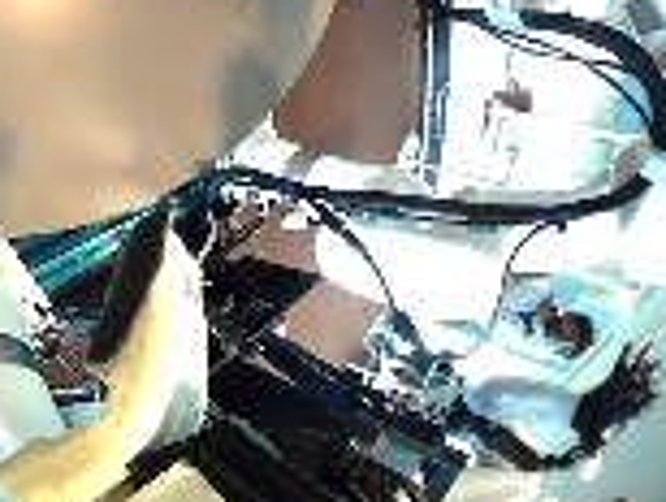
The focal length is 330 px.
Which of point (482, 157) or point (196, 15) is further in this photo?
point (482, 157)

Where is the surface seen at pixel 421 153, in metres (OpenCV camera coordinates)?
(1.010, -1.008, 3.595)

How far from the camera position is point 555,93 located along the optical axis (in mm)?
2502

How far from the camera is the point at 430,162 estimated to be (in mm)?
3641

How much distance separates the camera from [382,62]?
229.7cm

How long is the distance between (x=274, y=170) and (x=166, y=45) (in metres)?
0.233

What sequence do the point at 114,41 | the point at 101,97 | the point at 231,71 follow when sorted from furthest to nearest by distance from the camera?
the point at 231,71 > the point at 101,97 > the point at 114,41

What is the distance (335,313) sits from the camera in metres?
3.461

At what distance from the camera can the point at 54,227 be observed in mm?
272

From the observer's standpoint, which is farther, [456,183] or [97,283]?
[456,183]

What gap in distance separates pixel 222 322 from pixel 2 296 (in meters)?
0.270

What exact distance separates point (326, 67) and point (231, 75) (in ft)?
5.339

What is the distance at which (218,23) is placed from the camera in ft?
0.971

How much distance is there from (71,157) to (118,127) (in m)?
0.058

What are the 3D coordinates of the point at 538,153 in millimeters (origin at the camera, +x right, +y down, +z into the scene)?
(1988, -713, 2885)

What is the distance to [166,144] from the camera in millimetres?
330

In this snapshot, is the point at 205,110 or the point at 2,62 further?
the point at 205,110

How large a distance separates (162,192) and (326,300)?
2823mm

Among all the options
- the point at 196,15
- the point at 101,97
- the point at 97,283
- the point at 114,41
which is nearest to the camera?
the point at 114,41

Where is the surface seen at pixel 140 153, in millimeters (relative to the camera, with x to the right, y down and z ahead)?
(-207, -90, 309)

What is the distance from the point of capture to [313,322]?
3110 mm

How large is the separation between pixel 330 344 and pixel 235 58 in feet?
12.048

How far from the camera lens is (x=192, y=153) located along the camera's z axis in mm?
366
